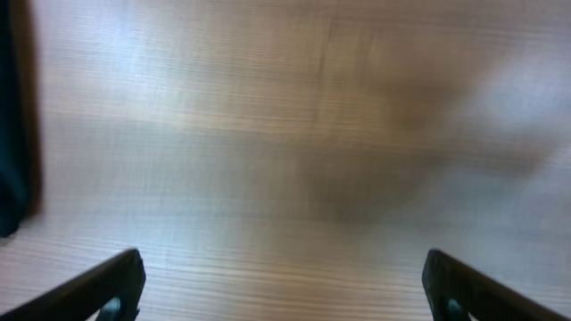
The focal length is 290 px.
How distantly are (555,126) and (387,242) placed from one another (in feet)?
0.61

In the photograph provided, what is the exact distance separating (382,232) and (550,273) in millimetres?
188

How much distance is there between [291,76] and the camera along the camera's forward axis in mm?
245

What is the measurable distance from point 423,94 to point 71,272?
37.1 cm

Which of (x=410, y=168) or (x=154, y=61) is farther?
(x=410, y=168)

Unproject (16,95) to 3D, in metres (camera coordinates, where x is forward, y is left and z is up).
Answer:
(0.235, 0.221, 0.054)

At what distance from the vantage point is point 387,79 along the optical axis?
248mm

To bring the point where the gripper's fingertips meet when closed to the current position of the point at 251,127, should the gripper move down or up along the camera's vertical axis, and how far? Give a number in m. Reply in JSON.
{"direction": "up", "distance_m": 0.064}

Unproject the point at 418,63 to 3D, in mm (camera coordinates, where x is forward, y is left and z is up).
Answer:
(246, -113, 83)

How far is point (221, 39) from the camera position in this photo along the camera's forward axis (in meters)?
0.24

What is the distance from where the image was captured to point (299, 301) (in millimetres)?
297

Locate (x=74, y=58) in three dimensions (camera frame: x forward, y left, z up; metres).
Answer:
(0.236, 0.175, 0.085)

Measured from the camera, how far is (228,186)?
0.27m

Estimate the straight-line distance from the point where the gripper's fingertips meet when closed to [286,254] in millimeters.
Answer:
197

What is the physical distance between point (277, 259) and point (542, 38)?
0.31 meters

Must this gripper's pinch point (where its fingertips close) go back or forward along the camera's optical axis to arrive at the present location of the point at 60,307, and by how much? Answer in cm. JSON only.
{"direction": "back", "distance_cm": 3.4}

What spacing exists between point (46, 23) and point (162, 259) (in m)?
0.22

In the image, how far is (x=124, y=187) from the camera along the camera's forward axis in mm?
263

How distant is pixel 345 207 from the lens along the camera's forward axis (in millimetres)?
274

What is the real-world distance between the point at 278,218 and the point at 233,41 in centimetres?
16.1

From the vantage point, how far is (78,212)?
0.27 metres

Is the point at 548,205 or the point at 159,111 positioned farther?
the point at 548,205

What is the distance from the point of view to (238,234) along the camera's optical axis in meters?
0.28

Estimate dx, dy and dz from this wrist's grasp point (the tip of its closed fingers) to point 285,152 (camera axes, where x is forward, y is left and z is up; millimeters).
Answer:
(165, 0, 41)

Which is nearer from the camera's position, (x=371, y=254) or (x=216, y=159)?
(x=216, y=159)
